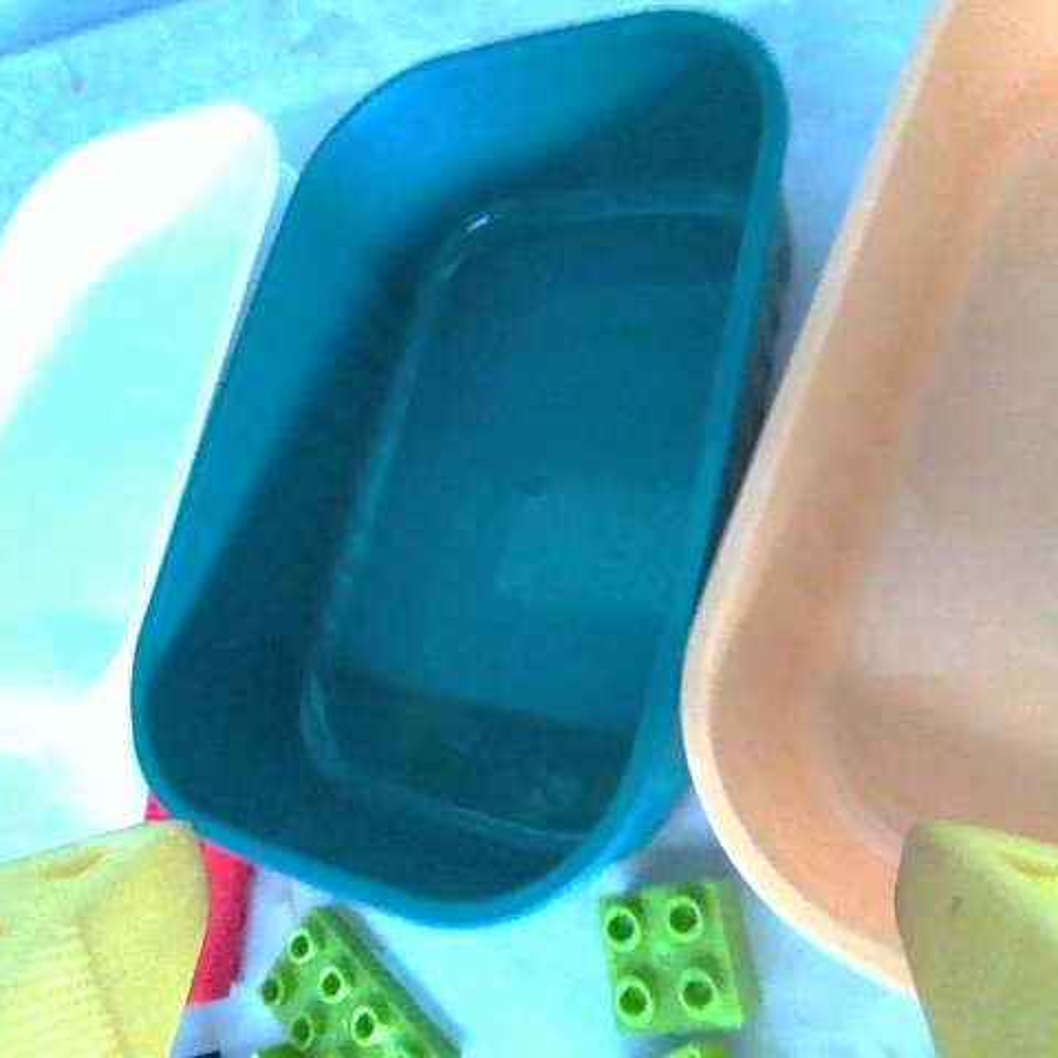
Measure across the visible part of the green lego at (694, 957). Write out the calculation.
True span ≈ 3.4 cm
Edges: (609, 971), (746, 949)
Apparent span = √((746 − 609)² + (971 − 949)²) = 139 px
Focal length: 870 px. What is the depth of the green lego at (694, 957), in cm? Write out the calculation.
Depth = focal length × true span / apparent span = 870 × 3.4 / 139 = 21.3 cm
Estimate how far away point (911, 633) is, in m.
0.218
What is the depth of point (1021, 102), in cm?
23.3
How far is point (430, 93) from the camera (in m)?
0.283
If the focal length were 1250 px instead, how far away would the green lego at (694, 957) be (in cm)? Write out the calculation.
Depth = focal length × true span / apparent span = 1250 × 3.4 / 139 = 30.6 cm
